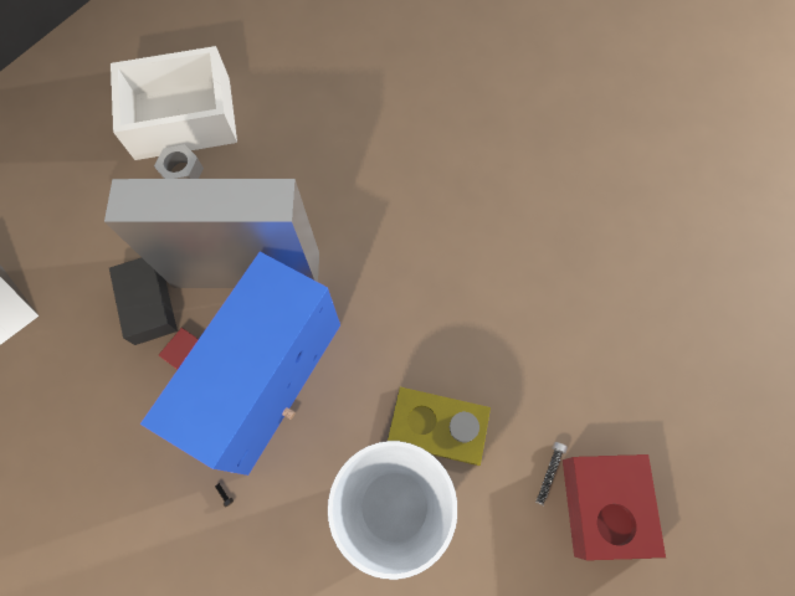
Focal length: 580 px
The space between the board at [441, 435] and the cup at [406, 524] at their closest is 1.8 cm.
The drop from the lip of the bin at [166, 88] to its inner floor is 4.2 cm.
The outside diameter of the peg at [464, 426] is 2.6 cm.
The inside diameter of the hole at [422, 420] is 2.6 cm.
